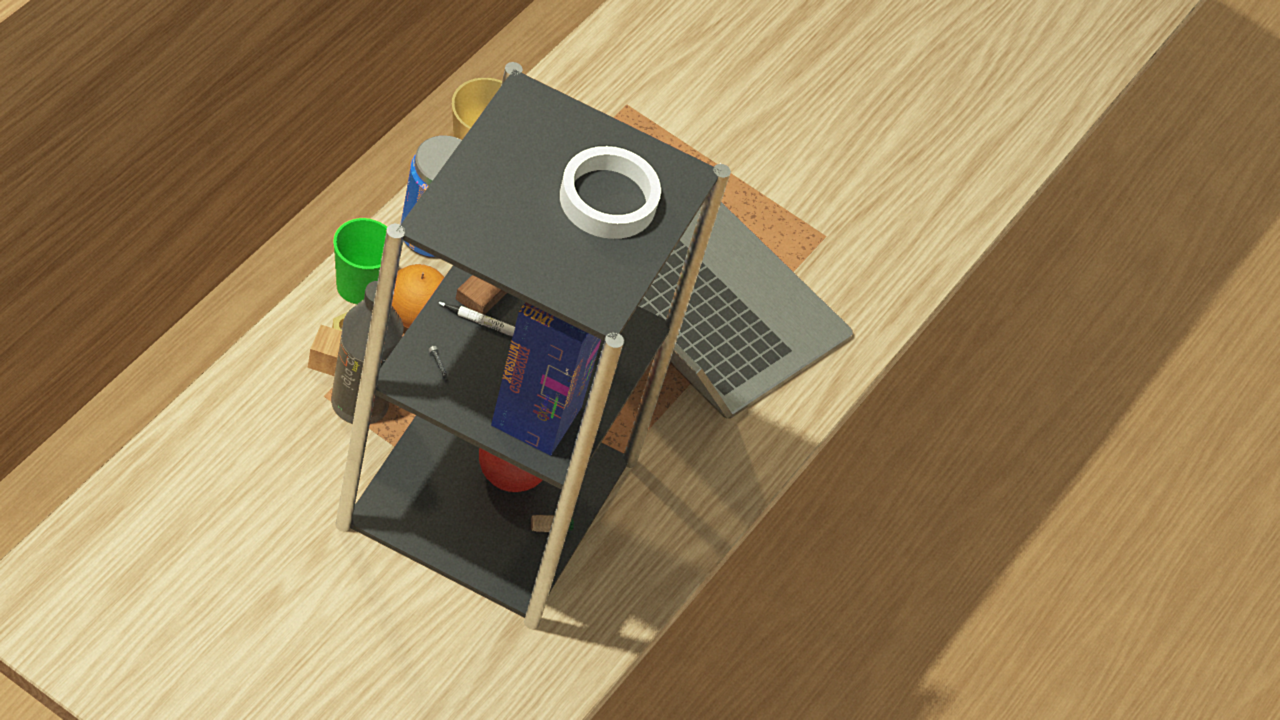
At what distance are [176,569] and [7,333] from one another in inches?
24.52

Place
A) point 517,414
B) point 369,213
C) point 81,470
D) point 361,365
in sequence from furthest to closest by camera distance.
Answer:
1. point 369,213
2. point 81,470
3. point 361,365
4. point 517,414

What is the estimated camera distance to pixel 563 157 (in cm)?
276.8

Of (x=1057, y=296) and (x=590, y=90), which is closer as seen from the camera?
(x=590, y=90)

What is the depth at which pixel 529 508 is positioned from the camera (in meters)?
3.135

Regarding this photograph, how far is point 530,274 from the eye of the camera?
267.6 cm

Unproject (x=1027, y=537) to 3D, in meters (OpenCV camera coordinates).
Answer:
(0.547, 0.250, 4.005)

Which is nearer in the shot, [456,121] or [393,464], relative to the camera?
[393,464]

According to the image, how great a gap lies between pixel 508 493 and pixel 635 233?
51.5 centimetres

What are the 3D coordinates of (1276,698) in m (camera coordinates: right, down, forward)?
(0.879, 0.468, 3.921)

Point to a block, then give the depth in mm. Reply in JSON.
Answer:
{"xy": [478, 295], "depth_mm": 2949}

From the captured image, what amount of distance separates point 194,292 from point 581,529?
3.369ft

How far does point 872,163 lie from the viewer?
3.538 metres

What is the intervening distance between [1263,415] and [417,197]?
1.547m

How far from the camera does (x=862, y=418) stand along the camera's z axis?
407.5 cm

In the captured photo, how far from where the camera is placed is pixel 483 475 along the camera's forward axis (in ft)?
10.333

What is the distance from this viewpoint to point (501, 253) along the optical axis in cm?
268.5

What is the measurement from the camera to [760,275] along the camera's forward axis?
11.104 feet
